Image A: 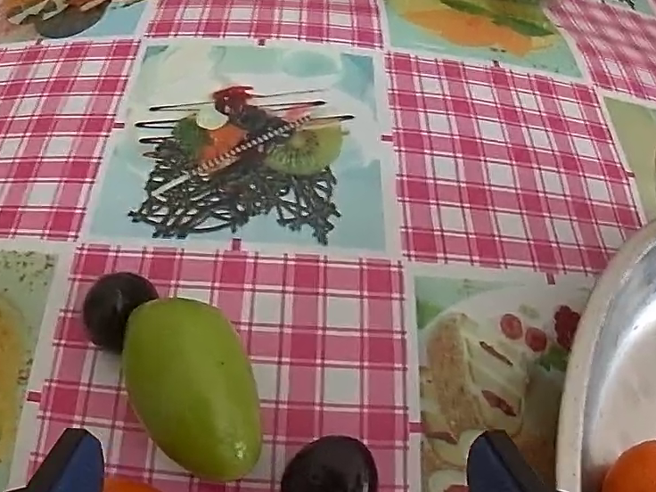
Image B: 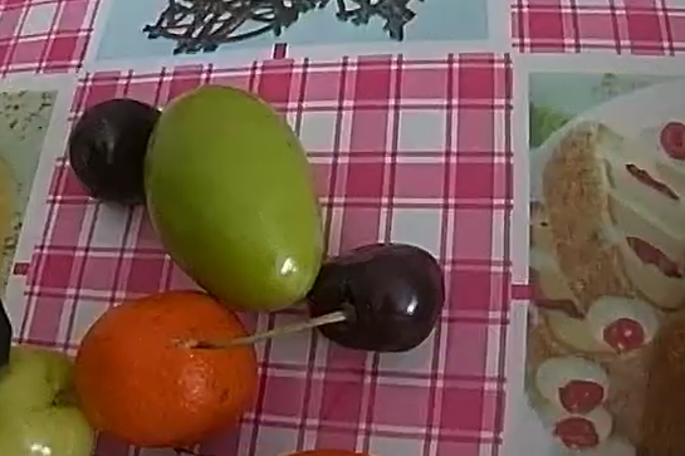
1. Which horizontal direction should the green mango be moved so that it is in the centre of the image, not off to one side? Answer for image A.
Right
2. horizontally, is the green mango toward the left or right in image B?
Left
